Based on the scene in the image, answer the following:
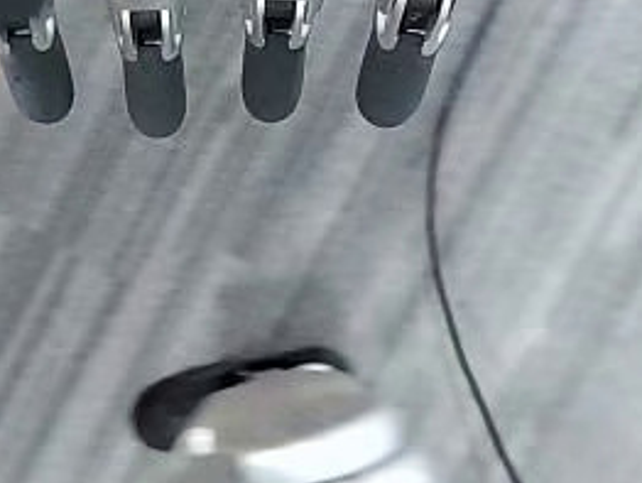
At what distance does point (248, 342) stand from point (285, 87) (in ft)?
1.537

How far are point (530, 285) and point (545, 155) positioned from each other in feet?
0.330

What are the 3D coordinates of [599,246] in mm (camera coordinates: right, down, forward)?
(201, 6, 652)

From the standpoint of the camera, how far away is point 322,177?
2.151 feet

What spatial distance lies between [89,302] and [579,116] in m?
0.413

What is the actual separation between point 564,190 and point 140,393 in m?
0.369

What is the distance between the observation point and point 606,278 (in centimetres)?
65.0

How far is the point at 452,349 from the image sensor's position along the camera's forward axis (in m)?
0.642

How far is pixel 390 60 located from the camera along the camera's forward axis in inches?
6.63

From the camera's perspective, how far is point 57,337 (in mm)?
639

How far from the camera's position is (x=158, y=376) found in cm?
63.7

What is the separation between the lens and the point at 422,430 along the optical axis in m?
0.635

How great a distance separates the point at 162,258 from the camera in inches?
25.54

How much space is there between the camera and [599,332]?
64.5 cm

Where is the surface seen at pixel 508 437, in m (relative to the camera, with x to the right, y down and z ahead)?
(0.138, 0.152, 0.635)

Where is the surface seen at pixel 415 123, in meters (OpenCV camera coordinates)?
(0.070, -0.092, 0.660)
